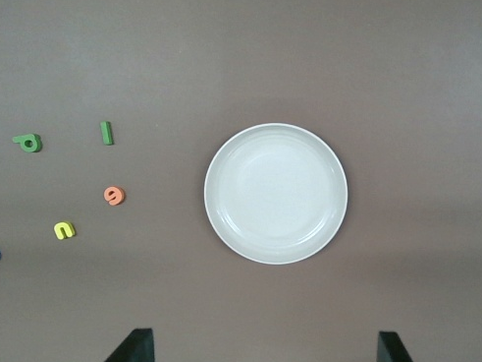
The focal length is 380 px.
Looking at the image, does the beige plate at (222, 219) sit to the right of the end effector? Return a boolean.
False

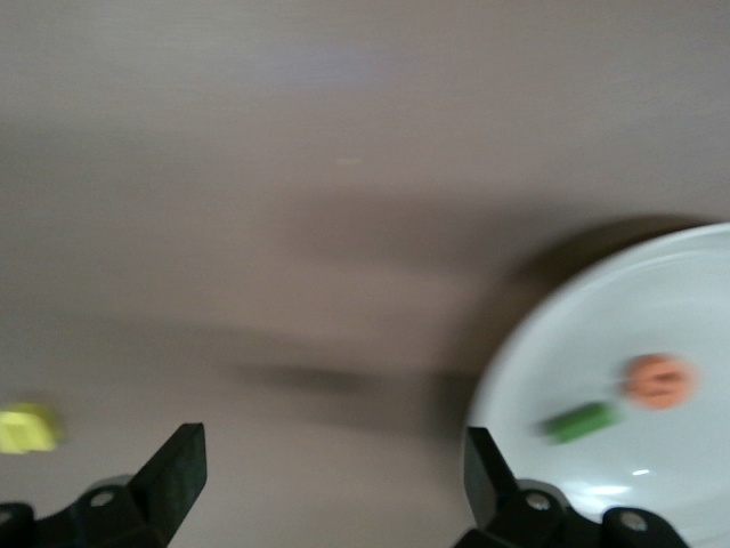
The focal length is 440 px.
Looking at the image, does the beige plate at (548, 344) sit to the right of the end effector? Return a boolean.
True

